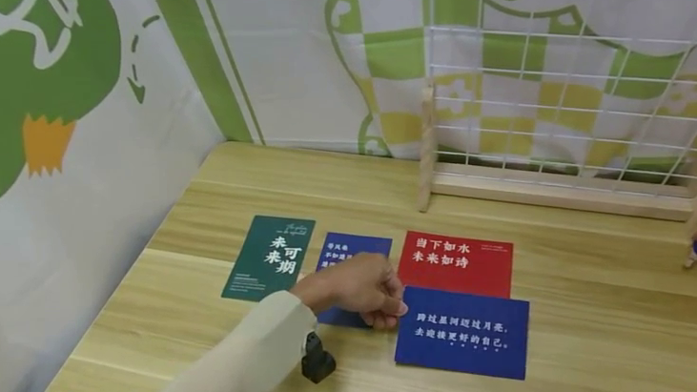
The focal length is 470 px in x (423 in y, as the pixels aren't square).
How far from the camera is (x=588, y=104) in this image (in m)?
0.554

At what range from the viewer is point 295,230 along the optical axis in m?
0.673

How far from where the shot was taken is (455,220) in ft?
2.115

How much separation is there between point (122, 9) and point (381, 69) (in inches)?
13.61

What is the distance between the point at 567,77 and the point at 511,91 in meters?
0.098

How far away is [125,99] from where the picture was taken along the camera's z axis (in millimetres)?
631

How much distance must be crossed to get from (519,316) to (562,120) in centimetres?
27.8

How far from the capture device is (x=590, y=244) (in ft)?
1.948

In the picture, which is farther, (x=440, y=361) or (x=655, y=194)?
(x=655, y=194)

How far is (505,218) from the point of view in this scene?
2.081 feet

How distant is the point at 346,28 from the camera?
55.8 cm

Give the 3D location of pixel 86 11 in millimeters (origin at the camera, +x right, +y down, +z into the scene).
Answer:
(-305, -239, 565)

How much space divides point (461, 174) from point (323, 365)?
13.80 inches

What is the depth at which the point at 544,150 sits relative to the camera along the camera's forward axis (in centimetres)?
63.7

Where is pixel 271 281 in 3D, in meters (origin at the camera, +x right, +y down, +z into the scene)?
(-0.099, 0.124, 0.620)

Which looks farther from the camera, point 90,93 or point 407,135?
point 407,135

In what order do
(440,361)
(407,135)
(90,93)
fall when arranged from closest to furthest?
(440,361) < (90,93) < (407,135)

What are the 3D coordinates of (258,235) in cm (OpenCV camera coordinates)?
(-12.6, 6.2, 67.6)

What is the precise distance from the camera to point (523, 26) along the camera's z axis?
1.630 ft

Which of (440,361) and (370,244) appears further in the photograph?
(370,244)

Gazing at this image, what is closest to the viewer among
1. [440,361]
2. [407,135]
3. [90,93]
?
[440,361]

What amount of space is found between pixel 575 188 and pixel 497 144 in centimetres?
12.6

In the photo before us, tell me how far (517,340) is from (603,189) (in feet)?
0.868
